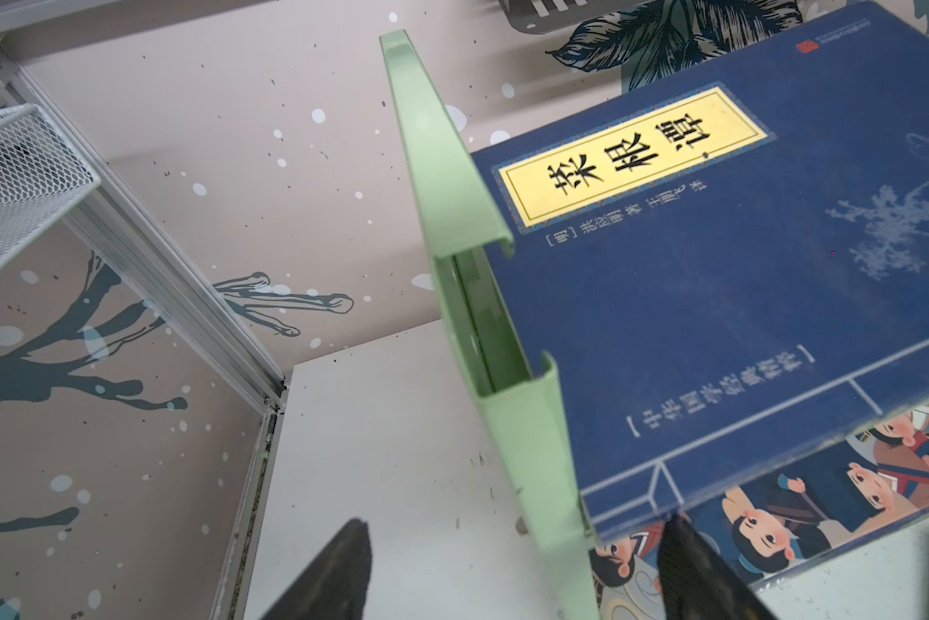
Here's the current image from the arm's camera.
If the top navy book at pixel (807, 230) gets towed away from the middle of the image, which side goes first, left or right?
right
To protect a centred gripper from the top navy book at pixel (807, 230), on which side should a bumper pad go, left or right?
right
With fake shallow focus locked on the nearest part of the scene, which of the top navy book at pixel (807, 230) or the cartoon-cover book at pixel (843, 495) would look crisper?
the top navy book
